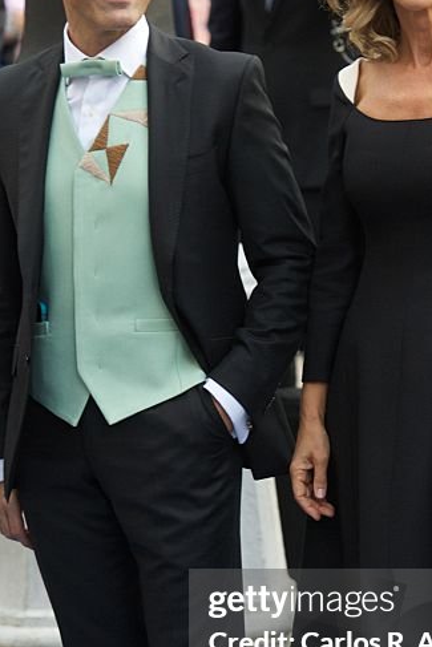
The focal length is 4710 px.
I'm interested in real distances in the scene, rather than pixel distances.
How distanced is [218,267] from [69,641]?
79cm

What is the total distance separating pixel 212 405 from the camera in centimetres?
855

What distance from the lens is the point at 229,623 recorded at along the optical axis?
342 inches

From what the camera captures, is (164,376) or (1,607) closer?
(164,376)

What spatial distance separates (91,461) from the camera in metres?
8.63

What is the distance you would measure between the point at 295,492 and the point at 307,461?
4.7 inches

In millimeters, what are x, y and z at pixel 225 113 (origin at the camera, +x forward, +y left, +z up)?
(8624, -17, 385)

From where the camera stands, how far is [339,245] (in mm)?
8649

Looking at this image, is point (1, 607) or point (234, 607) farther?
point (1, 607)

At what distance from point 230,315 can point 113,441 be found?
0.35 m

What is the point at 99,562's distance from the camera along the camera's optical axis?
28.7 ft

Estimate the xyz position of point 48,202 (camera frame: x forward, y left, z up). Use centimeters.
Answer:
(861, 31, 22)

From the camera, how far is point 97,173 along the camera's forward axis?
28.1ft

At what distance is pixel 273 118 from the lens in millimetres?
8733

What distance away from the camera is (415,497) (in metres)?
8.44

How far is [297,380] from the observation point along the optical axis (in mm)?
17637

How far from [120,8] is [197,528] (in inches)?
37.6

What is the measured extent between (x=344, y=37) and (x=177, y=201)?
5.73 meters

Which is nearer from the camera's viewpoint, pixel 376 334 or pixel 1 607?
pixel 376 334

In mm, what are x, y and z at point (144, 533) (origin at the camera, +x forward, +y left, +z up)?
(8560, 131, -382)

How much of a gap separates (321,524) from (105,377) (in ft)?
1.83
